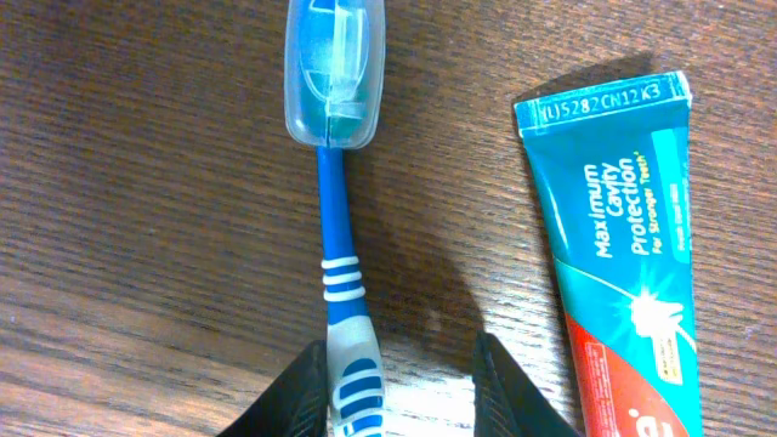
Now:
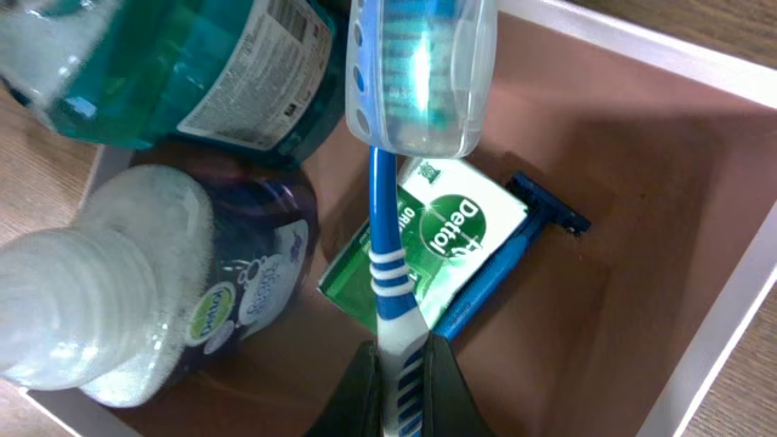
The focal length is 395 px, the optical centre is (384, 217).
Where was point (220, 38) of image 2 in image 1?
out of view
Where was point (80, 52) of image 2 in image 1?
out of view
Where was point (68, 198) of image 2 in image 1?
out of view
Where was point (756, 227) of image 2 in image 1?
out of view
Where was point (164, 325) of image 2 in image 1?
out of view
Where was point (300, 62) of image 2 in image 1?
out of view
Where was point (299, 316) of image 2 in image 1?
out of view
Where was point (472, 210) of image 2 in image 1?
out of view
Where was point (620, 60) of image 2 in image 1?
out of view
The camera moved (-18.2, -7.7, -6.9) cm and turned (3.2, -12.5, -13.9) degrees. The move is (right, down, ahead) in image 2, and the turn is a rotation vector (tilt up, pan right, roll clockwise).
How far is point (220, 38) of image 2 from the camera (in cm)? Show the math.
Match in image 1: out of view, so can't triangulate
Depth by eye ≈ 10.9 cm
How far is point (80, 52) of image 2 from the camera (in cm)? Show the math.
Match in image 1: out of view, so can't triangulate
Depth by eye ≈ 8.5 cm
